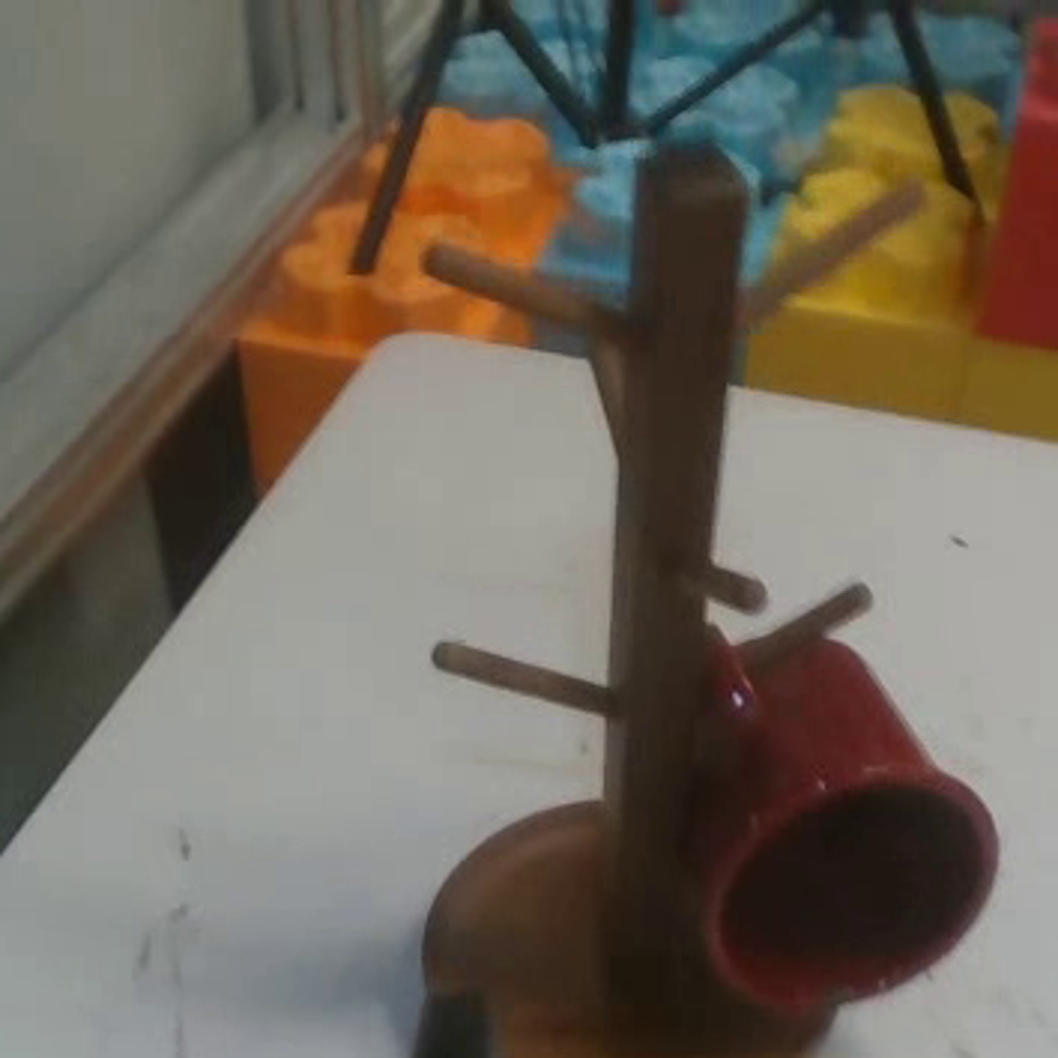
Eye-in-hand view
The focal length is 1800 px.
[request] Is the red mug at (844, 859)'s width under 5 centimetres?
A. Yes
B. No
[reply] B
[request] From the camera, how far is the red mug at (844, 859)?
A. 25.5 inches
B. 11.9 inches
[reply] A
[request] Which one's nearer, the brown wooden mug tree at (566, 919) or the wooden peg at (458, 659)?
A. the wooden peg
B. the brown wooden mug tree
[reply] A
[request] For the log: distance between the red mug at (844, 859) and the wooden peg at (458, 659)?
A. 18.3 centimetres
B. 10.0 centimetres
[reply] A
